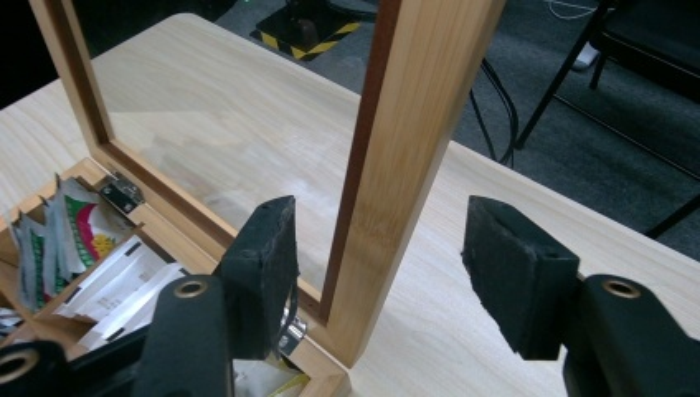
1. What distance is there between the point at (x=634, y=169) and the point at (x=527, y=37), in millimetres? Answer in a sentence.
Measured point to point, the point at (x=634, y=169) and the point at (x=527, y=37) are 687 millimetres apart.
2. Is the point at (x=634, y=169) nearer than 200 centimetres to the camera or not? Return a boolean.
True
